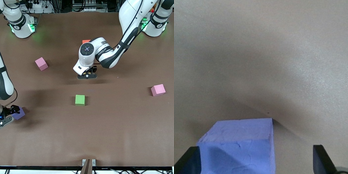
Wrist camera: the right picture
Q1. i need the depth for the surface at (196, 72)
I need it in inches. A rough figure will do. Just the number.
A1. 8

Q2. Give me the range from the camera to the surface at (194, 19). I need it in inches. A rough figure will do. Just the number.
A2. 8

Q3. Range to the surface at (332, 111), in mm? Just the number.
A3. 202

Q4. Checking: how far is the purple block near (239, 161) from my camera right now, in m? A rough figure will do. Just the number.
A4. 0.16

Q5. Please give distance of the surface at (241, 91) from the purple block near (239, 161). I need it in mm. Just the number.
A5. 76

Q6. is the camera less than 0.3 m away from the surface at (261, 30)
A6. yes

